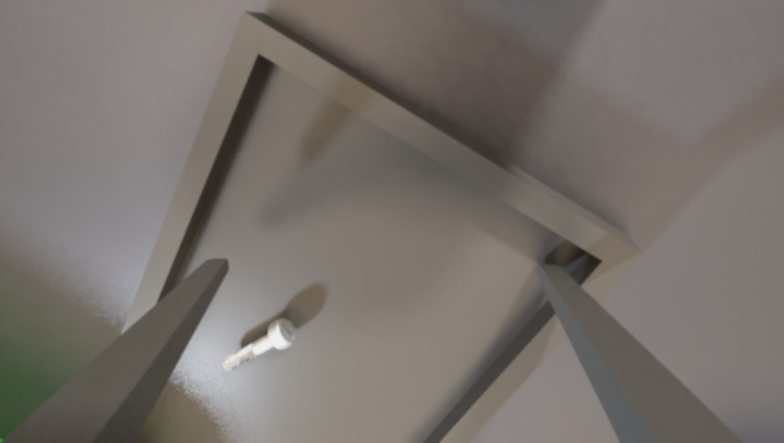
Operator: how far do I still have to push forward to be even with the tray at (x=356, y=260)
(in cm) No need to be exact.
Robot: 1 centimeter
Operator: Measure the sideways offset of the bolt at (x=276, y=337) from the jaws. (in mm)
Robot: 35 millimeters to the left
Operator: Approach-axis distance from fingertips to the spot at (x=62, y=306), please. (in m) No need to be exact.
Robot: 0.03 meters
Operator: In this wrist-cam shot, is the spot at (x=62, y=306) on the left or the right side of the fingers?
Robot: Left
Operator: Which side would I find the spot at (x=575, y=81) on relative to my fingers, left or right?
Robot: Right
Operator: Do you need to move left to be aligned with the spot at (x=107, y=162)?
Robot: Yes
